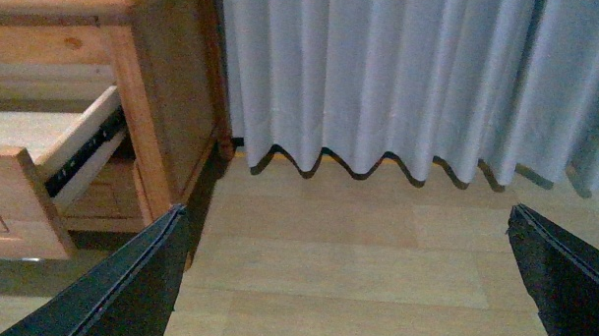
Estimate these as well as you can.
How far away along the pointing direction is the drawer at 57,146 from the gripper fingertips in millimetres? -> Roughly 280 mm.
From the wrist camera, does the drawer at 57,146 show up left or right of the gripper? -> left
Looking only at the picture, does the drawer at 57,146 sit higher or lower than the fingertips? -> Higher.
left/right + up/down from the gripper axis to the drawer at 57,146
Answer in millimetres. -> 289 mm to the left, 156 mm down.
